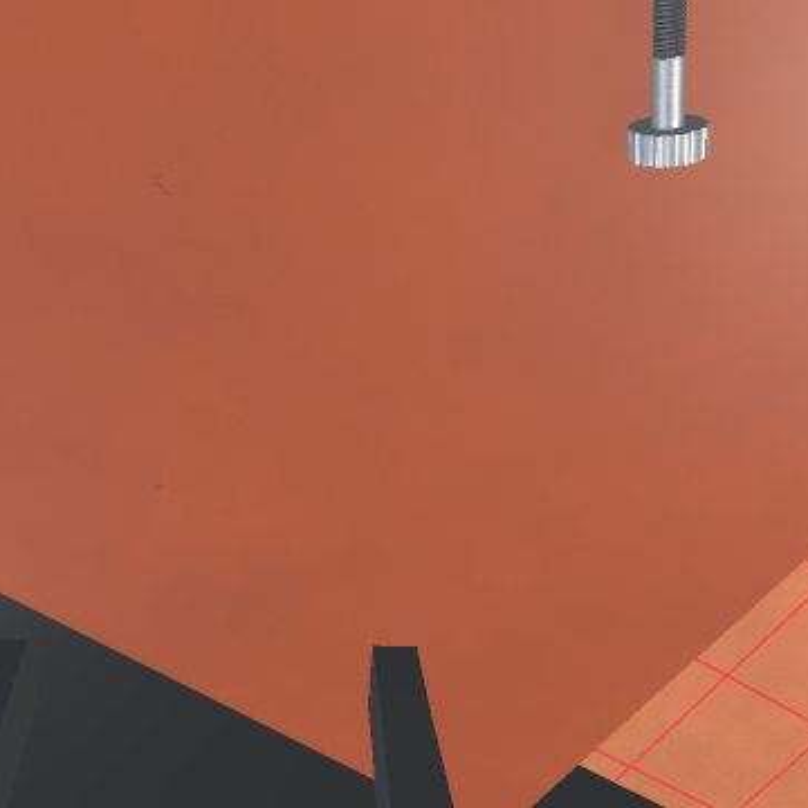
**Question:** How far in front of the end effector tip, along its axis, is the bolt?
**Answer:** Estimated 10.6 cm.

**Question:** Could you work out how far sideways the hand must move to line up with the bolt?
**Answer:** My estimate is 7.9 cm right.

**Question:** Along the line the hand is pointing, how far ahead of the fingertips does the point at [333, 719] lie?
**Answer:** About 11.4 cm, forward only.

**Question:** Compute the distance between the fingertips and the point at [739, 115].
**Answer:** roughly 15.5 cm

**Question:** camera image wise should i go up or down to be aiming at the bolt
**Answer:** Needs to go up.

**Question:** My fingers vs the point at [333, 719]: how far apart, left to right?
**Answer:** From here, 2.1 cm right.

